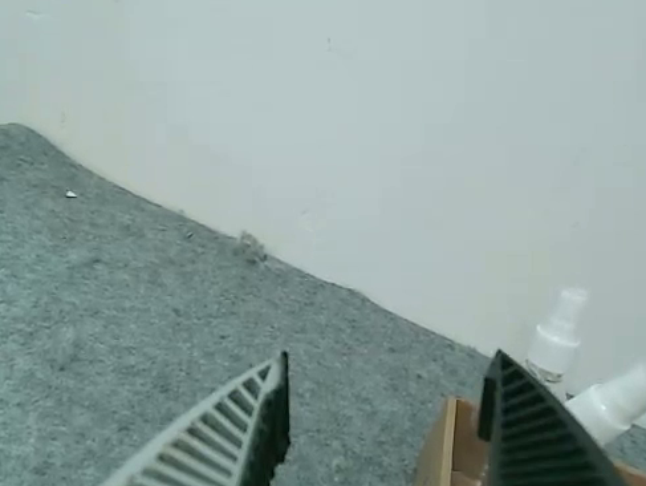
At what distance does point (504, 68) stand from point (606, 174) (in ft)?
0.38

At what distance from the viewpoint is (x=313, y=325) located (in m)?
0.52

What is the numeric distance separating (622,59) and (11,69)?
1.916ft

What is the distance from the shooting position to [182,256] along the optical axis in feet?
1.83

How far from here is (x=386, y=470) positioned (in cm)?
41.2

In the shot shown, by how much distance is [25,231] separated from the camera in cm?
52.1

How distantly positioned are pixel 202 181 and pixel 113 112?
0.369 ft

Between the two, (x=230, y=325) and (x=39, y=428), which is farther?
(x=230, y=325)

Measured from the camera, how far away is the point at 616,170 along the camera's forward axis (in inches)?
18.37

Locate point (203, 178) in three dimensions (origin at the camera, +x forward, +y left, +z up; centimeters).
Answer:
(61.9, 12.1, 6.5)

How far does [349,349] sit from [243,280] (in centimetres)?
11.8

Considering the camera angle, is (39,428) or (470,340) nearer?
(39,428)

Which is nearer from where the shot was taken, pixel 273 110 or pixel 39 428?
pixel 39 428

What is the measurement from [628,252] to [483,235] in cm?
11.9

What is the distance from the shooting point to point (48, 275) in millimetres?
482

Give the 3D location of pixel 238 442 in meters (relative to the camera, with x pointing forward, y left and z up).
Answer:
(0.101, 0.014, -0.034)

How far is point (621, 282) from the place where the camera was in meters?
0.50

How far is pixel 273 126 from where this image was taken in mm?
566

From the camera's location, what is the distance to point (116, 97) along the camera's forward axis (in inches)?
24.34

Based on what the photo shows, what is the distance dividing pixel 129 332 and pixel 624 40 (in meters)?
0.42

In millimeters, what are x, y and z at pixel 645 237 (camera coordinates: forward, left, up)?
(476, -262, 5)
